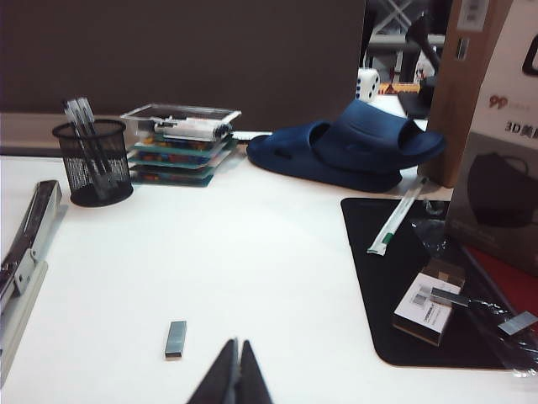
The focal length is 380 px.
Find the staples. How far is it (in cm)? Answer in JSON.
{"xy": [175, 338], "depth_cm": 31.0}
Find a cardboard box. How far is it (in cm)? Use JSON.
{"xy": [496, 126], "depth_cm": 37.2}
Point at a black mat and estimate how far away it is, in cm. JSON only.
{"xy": [388, 282], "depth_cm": 37.9}
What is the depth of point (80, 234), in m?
0.46
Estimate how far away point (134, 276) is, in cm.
38.8
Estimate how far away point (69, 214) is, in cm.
50.4
